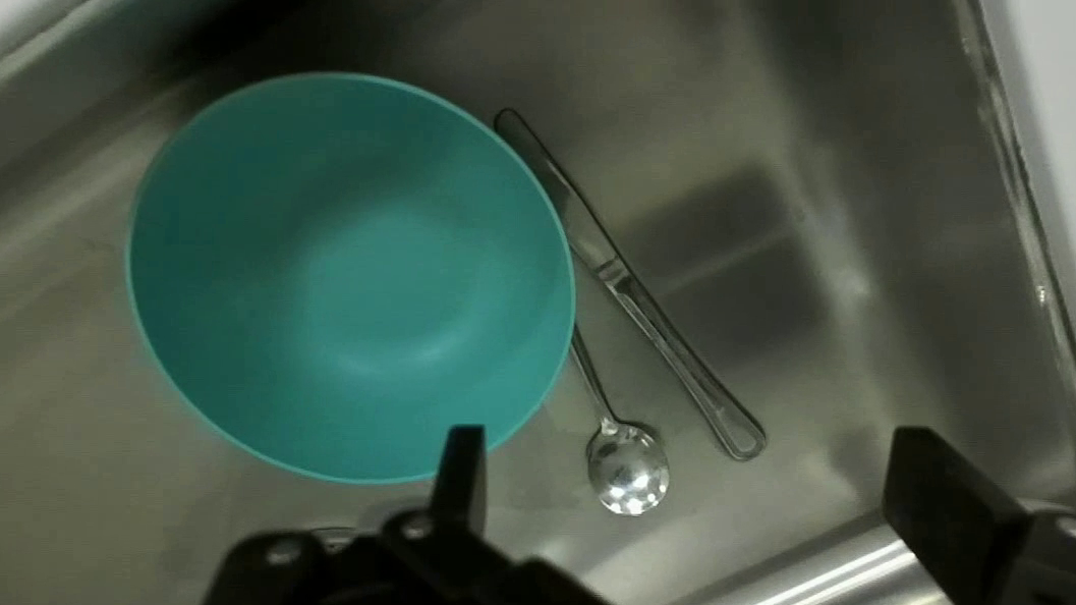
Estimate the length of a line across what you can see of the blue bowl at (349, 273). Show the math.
Real size ≈ 17.6 cm
Edges: (193, 120), (509, 436)
Apparent size = √((509 − 193)² + (436 − 120)²) = 447 px
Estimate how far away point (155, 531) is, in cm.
42.6
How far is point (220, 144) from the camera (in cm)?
28.5
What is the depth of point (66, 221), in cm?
34.6
